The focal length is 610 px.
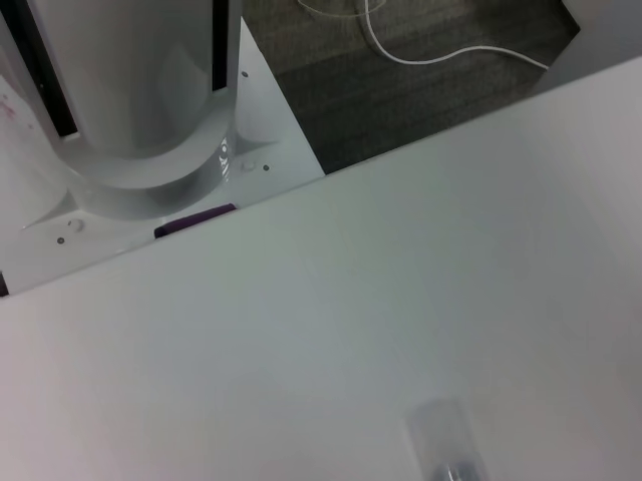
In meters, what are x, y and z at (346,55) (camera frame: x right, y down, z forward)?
(0.036, -0.366, 1.193)

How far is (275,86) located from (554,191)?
646 millimetres

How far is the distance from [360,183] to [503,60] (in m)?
1.149

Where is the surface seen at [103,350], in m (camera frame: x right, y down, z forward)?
(-0.069, 0.033, 0.189)

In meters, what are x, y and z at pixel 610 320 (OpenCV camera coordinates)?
(0.103, 0.028, 0.223)

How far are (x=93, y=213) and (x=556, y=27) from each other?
1.066 m

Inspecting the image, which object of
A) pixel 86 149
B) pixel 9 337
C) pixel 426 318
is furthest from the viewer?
pixel 86 149

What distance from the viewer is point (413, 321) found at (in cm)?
21.0

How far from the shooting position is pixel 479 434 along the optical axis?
0.658 ft

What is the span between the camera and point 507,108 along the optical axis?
24.7 cm

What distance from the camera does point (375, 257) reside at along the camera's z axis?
215 millimetres

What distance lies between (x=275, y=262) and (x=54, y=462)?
8.9 cm

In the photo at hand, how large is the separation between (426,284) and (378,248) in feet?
0.070

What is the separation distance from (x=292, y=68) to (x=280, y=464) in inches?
41.56

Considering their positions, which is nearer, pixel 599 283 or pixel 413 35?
pixel 599 283

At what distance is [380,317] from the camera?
0.208 m

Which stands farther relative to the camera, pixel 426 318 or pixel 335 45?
pixel 335 45

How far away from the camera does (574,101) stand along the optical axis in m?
0.254

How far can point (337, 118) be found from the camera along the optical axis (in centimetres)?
113.8

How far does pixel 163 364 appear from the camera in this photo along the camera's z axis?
0.626 ft

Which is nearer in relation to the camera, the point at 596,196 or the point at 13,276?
the point at 596,196

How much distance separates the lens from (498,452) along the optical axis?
19.9 centimetres

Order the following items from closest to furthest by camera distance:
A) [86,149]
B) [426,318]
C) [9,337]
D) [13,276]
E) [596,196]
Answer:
[9,337] < [426,318] < [596,196] < [86,149] < [13,276]
